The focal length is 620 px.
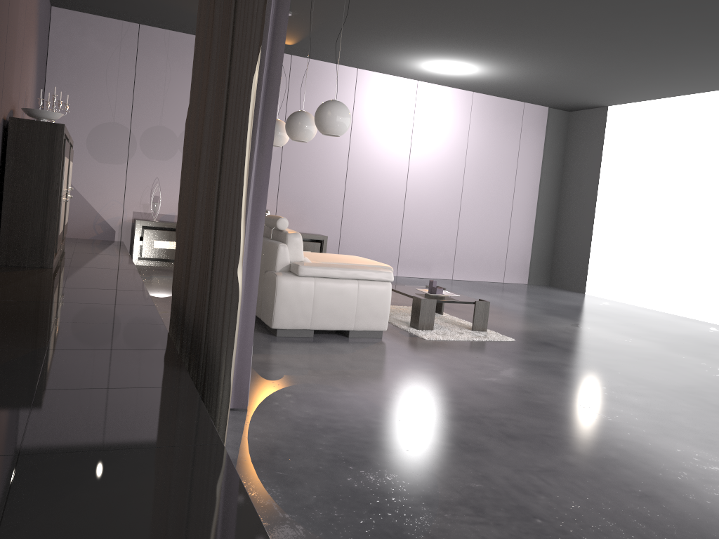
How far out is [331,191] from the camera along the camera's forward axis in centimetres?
903

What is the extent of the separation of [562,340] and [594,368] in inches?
39.9

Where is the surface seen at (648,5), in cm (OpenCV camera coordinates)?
(251, -203, 540)

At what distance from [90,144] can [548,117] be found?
713 centimetres

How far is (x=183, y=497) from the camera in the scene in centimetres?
139

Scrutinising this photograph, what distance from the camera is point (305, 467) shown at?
2325 millimetres

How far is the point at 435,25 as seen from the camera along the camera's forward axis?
21.7ft

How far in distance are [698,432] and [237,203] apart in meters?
2.67

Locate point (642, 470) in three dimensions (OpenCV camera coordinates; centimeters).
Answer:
(121, 99, 265)

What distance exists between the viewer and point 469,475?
241cm

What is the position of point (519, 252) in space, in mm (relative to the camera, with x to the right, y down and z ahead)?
(2679, 227, 10432)

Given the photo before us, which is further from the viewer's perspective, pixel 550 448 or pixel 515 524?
pixel 550 448

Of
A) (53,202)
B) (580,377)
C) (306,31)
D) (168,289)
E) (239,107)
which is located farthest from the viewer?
(306,31)

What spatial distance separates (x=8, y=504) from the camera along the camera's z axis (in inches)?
50.6

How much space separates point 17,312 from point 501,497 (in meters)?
2.41

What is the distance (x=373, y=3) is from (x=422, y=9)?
1.60 ft

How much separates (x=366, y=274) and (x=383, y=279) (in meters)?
0.15

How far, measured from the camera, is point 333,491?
7.07 feet

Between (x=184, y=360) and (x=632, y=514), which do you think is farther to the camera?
(x=184, y=360)

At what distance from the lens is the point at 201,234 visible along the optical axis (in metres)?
3.25

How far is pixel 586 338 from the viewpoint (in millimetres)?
5798

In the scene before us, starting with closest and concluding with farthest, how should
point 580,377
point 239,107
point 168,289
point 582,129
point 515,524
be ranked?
1. point 515,524
2. point 239,107
3. point 580,377
4. point 168,289
5. point 582,129
